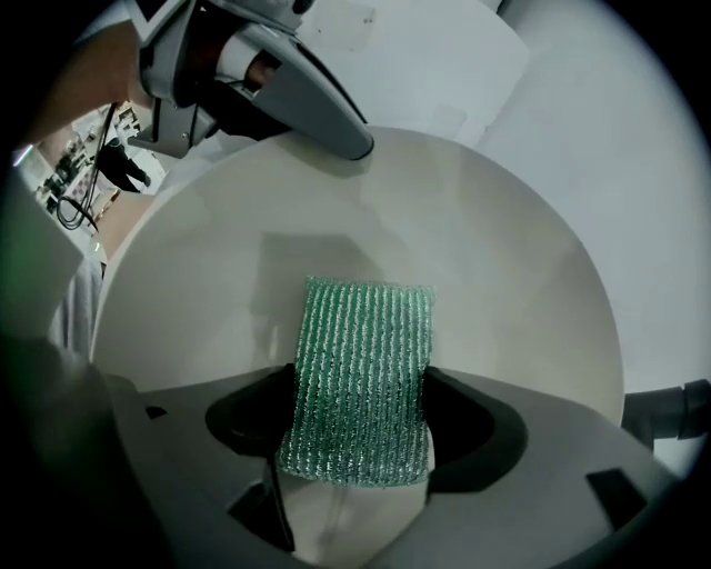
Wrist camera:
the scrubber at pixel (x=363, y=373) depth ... 80 millimetres
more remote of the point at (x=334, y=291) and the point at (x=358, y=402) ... the point at (x=334, y=291)
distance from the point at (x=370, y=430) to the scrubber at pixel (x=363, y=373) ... 30 millimetres
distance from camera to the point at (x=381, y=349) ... 87 millimetres
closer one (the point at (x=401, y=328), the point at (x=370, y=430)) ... the point at (x=370, y=430)
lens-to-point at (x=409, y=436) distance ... 67 millimetres
